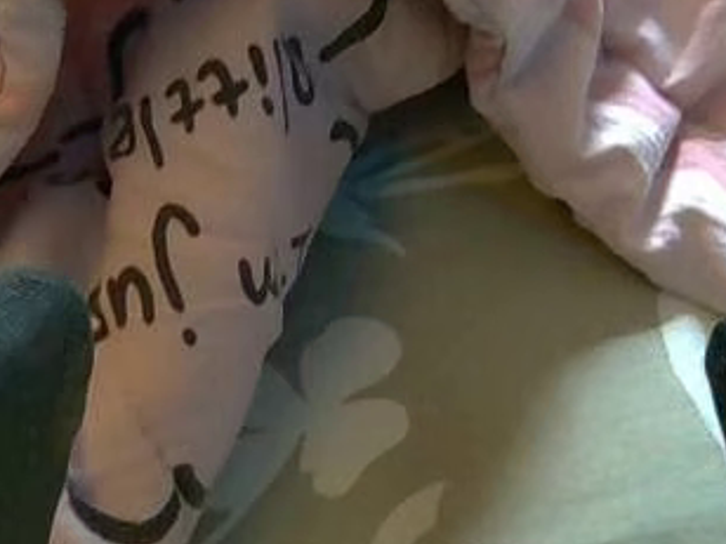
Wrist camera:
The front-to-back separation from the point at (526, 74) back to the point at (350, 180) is five centimetres.
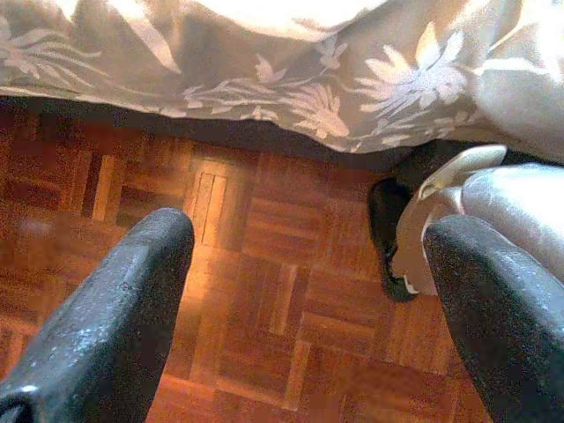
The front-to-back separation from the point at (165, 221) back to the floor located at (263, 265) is fifty-seven centimetres.
